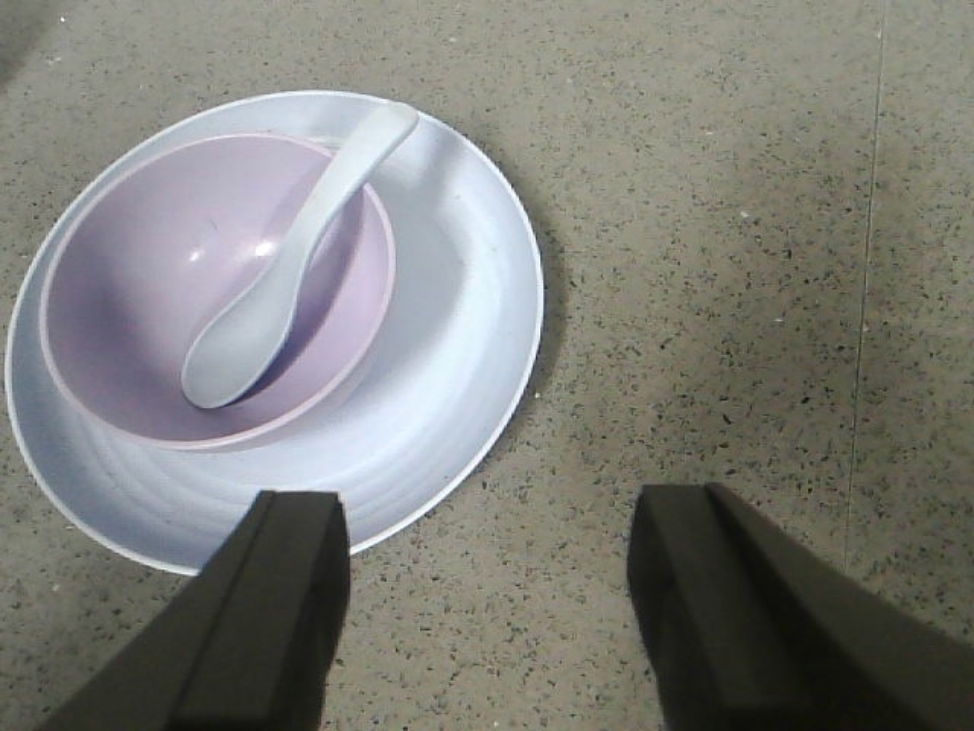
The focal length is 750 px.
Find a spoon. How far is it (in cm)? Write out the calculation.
Pixel: (241, 341)
Edge pixels: (193, 403), (414, 111)
Apparent size = √((414 − 193)² + (403 − 111)²) = 366 px
Actual size ≈ 15.1 cm
Distance = focal length × actual size ÷ apparent size = 750 × 15.1 ÷ 366 = 30.9 cm
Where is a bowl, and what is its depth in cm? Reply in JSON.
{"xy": [160, 250], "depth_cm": 33.0}
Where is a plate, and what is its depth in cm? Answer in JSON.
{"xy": [454, 349], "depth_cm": 32.6}
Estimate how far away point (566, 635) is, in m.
0.281
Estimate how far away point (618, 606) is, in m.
0.285
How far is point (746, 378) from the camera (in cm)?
32.0
